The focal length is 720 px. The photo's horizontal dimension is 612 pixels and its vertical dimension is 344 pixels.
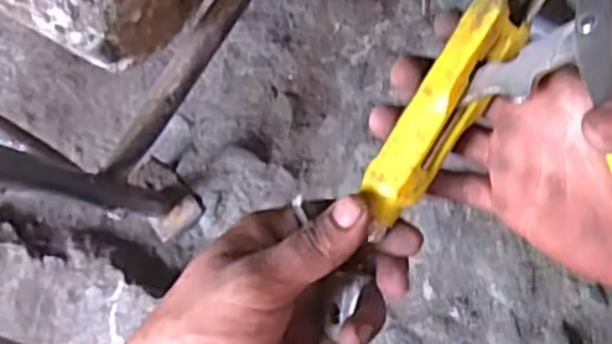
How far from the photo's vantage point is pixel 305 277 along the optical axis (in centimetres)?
30.6

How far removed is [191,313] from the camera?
303mm

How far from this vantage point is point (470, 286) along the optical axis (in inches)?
22.19

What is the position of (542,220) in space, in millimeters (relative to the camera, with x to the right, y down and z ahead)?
(102, 22, 306)

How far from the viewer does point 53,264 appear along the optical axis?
1.945ft

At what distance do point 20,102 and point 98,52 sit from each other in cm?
24.6

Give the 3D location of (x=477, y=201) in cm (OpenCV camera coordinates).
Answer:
(8.0, 1.4, 33.5)

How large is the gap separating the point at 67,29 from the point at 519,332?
375mm

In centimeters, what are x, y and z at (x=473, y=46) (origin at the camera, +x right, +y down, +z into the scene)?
(7.1, -5.3, 29.9)

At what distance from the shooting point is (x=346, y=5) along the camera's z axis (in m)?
0.579

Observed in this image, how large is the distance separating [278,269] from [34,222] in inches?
14.32

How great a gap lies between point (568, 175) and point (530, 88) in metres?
0.042

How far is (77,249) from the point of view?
0.596 meters

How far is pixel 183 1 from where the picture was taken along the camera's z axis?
1.521 ft

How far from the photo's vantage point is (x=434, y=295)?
22.38 inches

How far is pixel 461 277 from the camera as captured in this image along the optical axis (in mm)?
566
